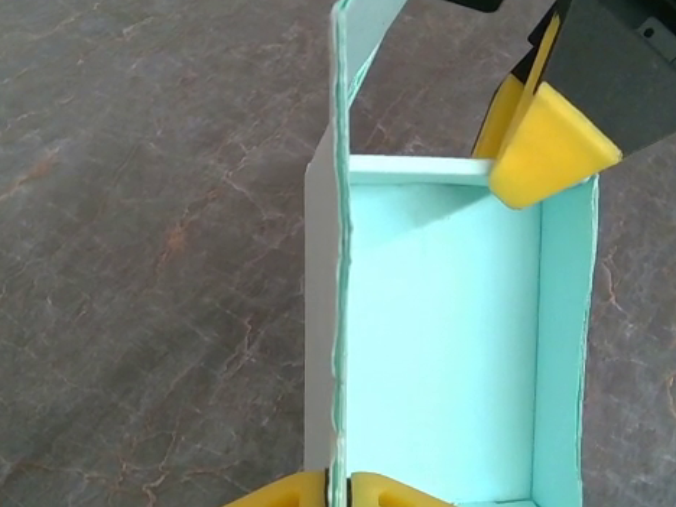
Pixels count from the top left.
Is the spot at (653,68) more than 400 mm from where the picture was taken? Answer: No.
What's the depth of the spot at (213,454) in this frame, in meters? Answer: 0.285
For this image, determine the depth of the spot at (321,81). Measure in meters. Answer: 0.482
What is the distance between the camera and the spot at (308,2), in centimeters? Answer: 54.7
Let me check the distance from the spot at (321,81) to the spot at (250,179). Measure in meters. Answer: 0.131
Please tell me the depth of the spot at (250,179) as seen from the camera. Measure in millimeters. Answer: 400
